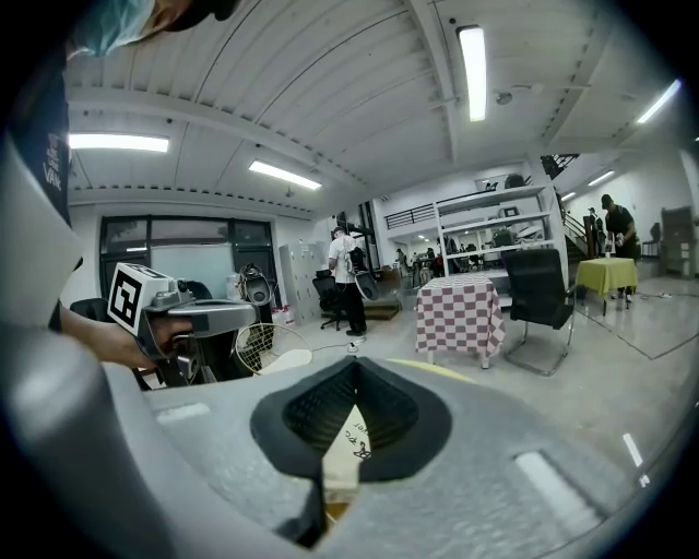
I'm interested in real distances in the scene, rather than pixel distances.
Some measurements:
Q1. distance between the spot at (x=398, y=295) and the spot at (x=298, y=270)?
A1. 229.2 cm

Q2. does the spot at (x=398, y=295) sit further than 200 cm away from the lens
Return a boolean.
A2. true

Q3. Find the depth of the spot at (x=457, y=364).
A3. 129.6 cm

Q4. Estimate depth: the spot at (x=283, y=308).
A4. 344.1 cm

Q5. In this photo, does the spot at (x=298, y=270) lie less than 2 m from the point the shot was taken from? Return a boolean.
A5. false

